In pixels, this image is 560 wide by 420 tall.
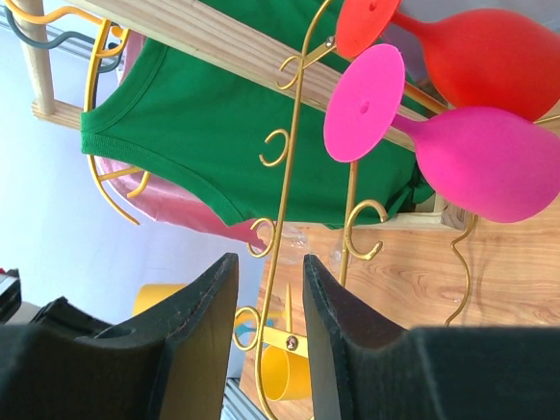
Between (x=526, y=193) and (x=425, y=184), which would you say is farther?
(x=425, y=184)

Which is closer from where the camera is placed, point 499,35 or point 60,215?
point 499,35

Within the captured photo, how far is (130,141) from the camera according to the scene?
410mm

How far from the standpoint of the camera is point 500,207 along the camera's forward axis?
0.278 metres

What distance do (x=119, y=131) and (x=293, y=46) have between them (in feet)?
0.716

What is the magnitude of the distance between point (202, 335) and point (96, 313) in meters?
0.919

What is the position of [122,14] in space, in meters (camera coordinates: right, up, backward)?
(-0.136, 0.169, -0.324)

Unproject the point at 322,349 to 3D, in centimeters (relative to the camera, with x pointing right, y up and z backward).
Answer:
(0.9, -3.0, -7.9)

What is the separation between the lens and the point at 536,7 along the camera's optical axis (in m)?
0.464

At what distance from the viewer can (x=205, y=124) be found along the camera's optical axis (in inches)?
17.19

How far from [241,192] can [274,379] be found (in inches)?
12.32

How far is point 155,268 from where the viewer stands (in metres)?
0.943

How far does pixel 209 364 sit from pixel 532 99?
0.306 m

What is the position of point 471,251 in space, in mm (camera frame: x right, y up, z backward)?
(264, -57, -508)

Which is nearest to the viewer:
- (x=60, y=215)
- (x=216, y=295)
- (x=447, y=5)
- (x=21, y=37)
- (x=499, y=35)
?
(x=216, y=295)

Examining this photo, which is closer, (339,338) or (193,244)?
(339,338)

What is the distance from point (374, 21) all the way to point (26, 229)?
847mm

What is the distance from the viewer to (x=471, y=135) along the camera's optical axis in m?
0.255

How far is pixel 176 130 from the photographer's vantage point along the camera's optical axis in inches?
16.72

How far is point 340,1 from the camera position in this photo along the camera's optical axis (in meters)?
0.437

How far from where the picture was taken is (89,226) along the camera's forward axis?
870mm

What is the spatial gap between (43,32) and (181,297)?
0.443 metres

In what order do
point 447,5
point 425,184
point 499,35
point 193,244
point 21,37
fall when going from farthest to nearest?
point 193,244 → point 425,184 → point 447,5 → point 21,37 → point 499,35
